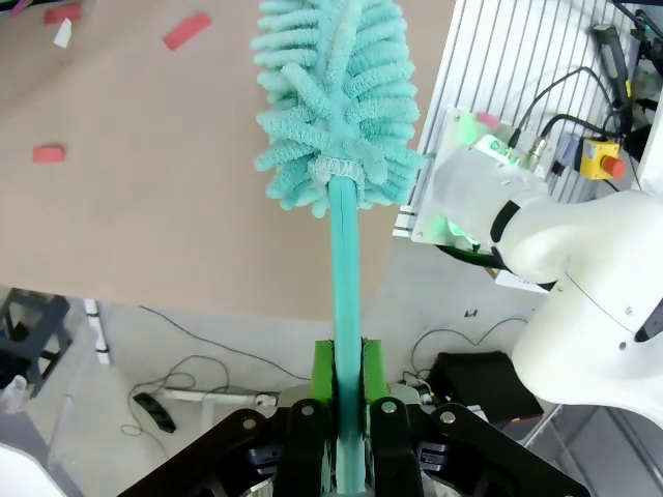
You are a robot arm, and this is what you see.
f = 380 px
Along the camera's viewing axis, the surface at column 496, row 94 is 55 cm out.
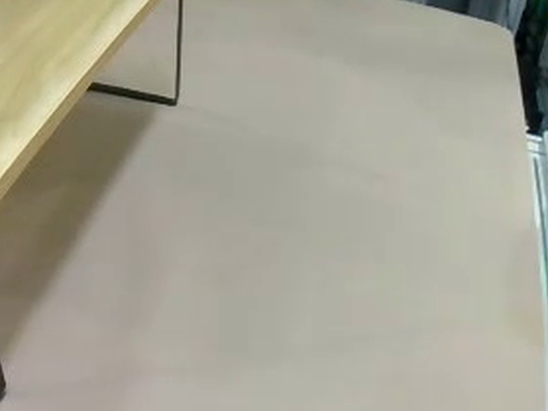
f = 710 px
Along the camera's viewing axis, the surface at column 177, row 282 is 57 cm out.
